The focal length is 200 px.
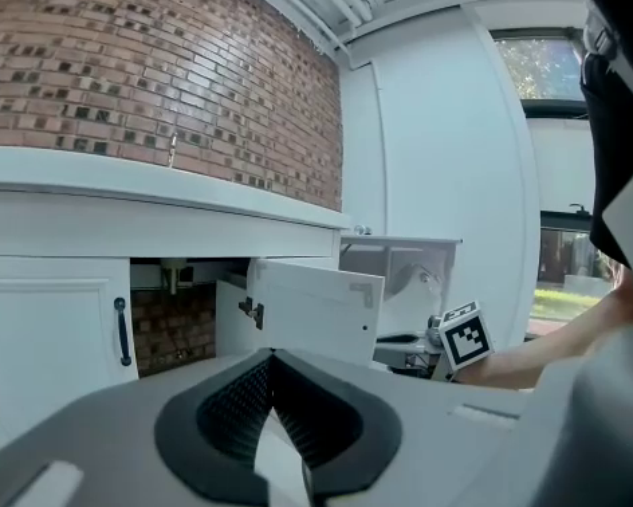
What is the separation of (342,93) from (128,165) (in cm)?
212.7

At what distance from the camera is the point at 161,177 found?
230 millimetres

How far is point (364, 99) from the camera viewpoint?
157.8cm

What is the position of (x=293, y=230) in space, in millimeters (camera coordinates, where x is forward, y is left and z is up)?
(534, 61, 63)

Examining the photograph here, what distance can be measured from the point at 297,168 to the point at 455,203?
108.3cm

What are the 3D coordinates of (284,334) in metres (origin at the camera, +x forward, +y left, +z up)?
(0.402, 0.062, -0.170)

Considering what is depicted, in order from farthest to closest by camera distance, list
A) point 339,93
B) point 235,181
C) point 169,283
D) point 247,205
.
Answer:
point 339,93 → point 235,181 → point 169,283 → point 247,205

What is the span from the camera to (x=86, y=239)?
0.175 m

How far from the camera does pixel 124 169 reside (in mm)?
184

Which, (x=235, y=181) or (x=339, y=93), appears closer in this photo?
(x=235, y=181)

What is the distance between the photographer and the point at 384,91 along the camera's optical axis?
1.465 m

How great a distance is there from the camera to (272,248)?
483 millimetres

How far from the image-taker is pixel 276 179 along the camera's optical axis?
3.660 feet

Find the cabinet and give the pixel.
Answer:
[44, 314]

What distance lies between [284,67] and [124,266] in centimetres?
156.7

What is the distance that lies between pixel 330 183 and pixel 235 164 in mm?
884

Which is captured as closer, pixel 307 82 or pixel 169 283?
pixel 169 283

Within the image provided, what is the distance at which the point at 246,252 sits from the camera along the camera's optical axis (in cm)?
41.8
